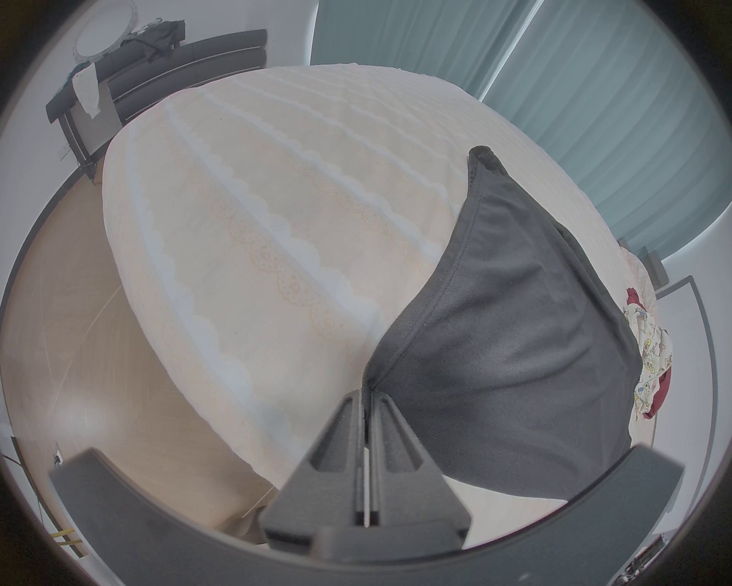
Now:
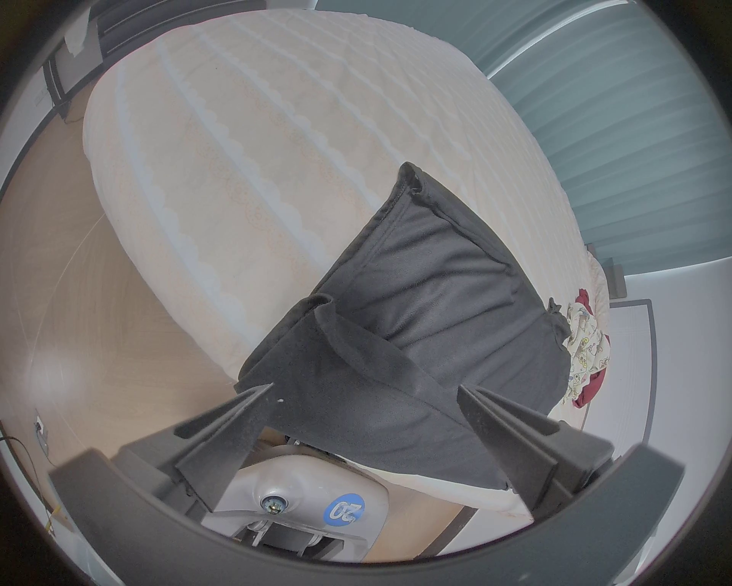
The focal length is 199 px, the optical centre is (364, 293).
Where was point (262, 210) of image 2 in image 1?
[271, 248]
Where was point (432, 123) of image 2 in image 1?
[445, 143]
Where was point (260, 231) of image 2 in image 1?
[268, 274]
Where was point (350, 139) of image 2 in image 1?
[365, 166]
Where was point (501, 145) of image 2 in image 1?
[515, 157]
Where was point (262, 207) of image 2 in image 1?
[271, 245]
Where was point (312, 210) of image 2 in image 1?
[331, 243]
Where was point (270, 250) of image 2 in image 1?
[281, 296]
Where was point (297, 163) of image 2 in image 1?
[309, 194]
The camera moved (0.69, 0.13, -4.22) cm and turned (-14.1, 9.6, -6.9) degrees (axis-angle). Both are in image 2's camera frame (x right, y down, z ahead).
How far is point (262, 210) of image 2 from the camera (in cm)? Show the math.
Match in image 1: (271, 248)
Lens distortion: too large to triangulate
Estimated depth ≈ 13.9 cm
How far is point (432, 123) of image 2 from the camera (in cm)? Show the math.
Match in image 1: (445, 143)
Lens distortion: too large to triangulate
Estimated depth ≈ 25.2 cm
